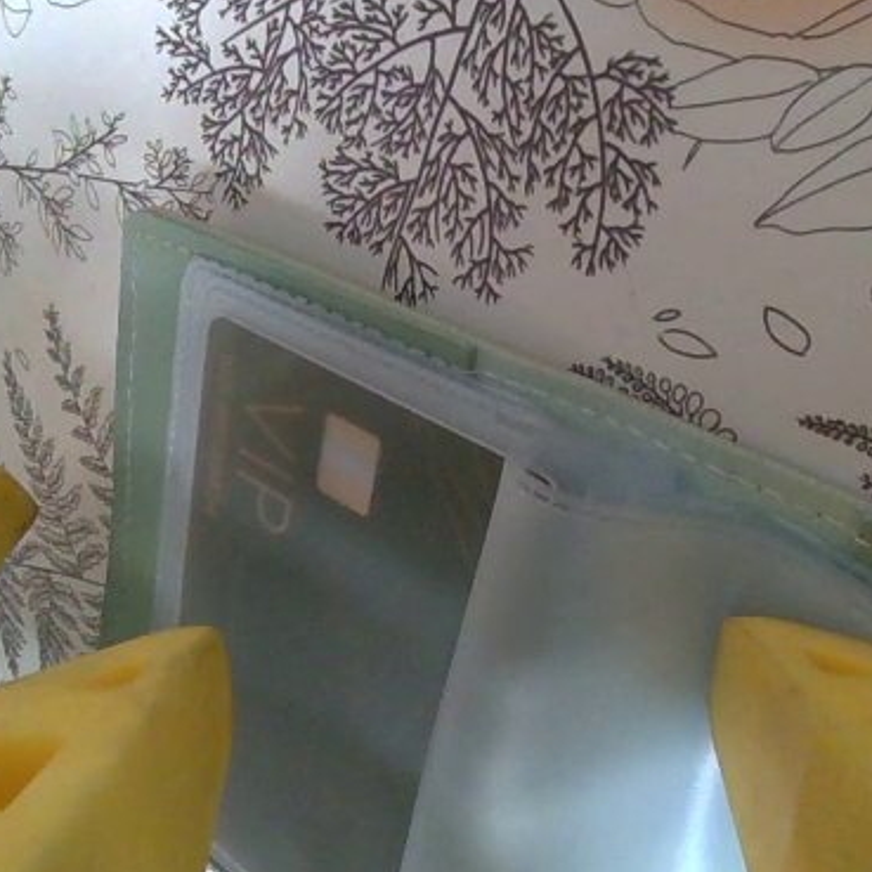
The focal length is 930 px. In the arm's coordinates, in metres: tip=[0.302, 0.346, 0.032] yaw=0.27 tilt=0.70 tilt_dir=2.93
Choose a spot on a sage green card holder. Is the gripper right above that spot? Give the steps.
Sage green card holder: at (471, 563)
Going straight down, the gripper lands at: (541, 618)
Gap right in the image: about -0.009 m
Gap up in the image: about 0.005 m
Image right, in the arm's axes = (cos(yaw), sin(yaw)) = (cos(0.27), sin(0.27)) = (0.964, 0.267)
Image up, in the arm's axes = (-sin(yaw), cos(yaw)) = (-0.267, 0.964)
Move = gap right * image right + gap up * image up = -0.009 * (0.964, 0.267) + 0.005 * (-0.267, 0.964) = (-0.010, 0.002) m
New position = tip + move = (0.302, 0.346) + (-0.010, 0.002) = (0.292, 0.348) m
Length of the move = sqrt((-0.010)^2 + 0.002^2) = 0.010 m
Lined up (within 0.02 m)? 0.010 < 0.02, so yes
